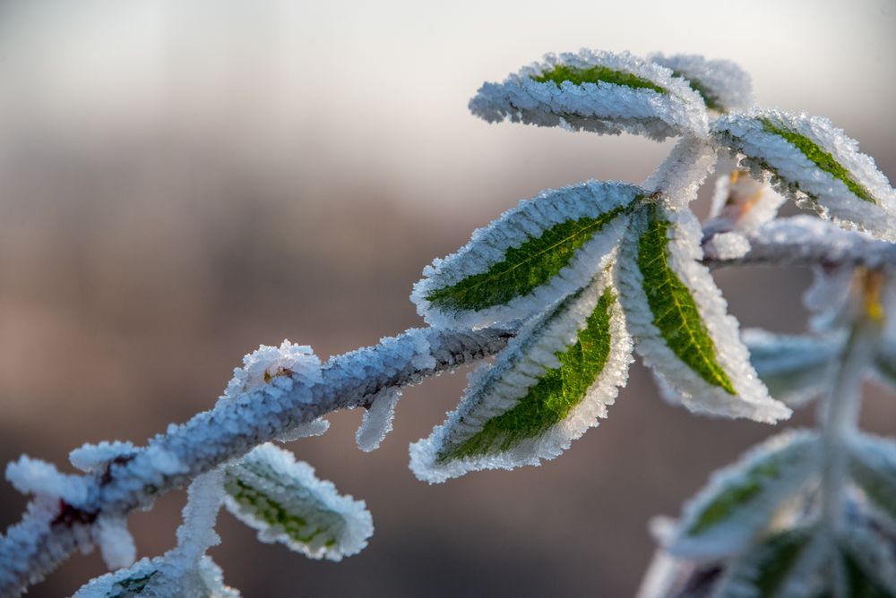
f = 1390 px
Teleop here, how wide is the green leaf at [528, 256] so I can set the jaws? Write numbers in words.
one centimetre
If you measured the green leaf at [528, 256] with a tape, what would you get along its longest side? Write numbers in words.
two centimetres
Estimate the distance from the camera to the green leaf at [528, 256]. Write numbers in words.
thirteen centimetres
